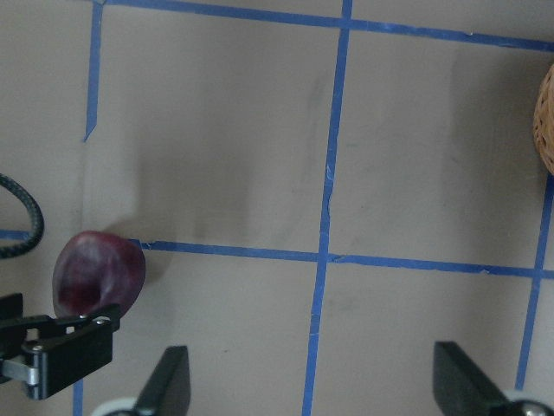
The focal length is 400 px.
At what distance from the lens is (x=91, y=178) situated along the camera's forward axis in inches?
15.92

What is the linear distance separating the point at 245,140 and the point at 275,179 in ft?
0.163

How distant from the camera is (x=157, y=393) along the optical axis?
0.375 feet

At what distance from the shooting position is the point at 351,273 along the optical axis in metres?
0.426

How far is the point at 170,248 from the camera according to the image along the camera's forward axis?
0.415 metres

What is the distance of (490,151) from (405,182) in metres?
0.094

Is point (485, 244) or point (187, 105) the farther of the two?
point (485, 244)

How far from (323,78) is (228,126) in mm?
106

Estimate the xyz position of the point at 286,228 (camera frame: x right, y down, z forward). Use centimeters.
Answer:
(0.7, 2.1, 41.8)

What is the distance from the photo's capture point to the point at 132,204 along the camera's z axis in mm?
409

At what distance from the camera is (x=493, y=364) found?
0.444 meters

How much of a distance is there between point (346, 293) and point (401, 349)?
0.088m

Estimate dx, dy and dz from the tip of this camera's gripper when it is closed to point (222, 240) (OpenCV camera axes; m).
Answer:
(-0.070, -0.024, 0.256)

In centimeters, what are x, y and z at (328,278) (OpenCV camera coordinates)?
(5.2, 7.4, 42.5)

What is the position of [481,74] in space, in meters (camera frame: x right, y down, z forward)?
(0.207, -0.136, 0.410)

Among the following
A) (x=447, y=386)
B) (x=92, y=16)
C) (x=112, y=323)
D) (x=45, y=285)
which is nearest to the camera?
(x=447, y=386)

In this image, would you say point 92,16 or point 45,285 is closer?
point 92,16

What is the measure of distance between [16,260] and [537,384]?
579mm

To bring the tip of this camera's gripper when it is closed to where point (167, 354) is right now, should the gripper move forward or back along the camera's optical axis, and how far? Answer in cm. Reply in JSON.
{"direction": "back", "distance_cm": 2.1}

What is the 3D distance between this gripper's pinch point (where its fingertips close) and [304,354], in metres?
0.291

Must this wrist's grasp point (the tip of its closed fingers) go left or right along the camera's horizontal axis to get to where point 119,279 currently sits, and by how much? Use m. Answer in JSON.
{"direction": "left", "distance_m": 0.157}

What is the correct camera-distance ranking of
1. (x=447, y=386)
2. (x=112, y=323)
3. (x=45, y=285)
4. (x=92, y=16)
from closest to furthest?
1. (x=447, y=386)
2. (x=112, y=323)
3. (x=92, y=16)
4. (x=45, y=285)

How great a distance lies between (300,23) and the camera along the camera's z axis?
0.397m

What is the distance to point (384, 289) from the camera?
16.89 inches

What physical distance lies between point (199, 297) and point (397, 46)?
1.071ft

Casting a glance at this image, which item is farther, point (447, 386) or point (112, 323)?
point (112, 323)

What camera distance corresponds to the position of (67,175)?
0.403 m
